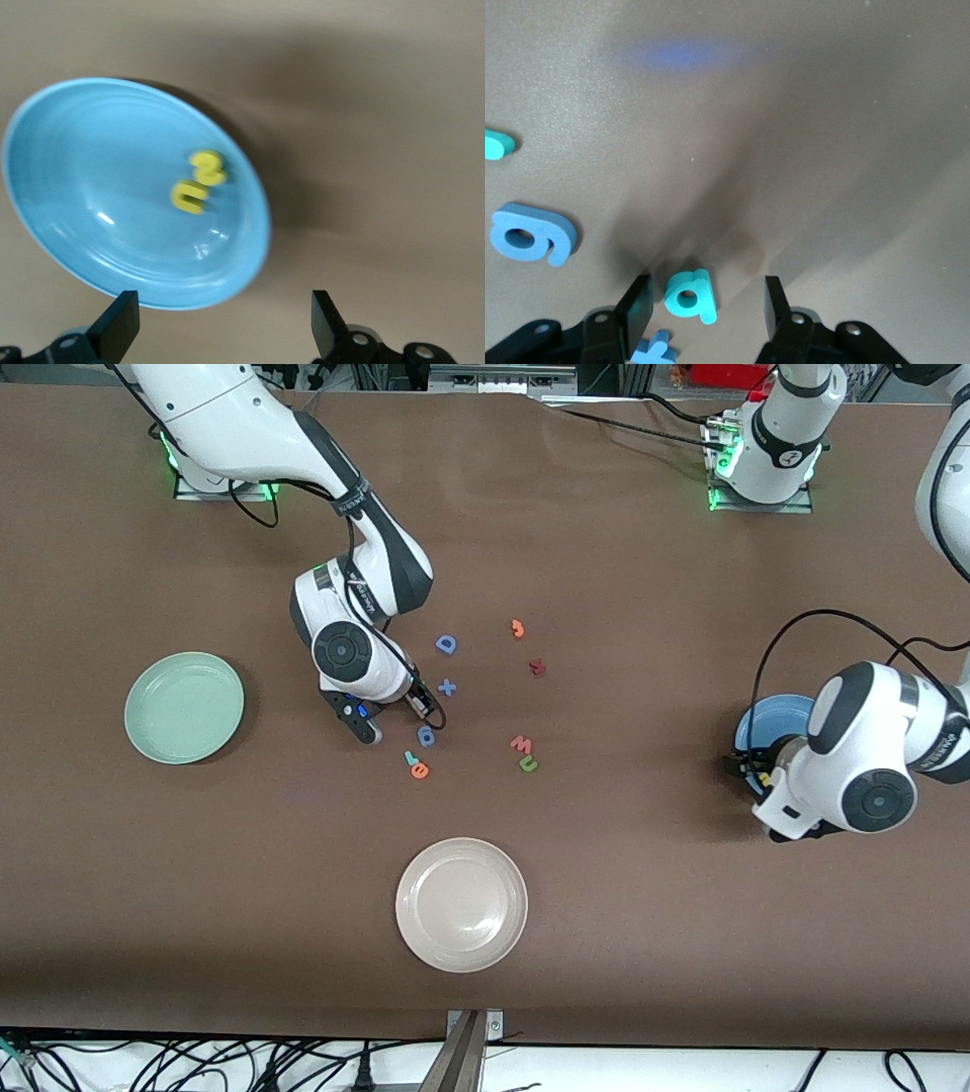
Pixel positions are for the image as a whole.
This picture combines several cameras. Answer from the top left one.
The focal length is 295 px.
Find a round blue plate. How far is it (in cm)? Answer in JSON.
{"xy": [68, 144], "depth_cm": 20.7}
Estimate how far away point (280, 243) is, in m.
0.234
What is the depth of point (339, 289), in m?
0.250
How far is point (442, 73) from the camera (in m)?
0.158
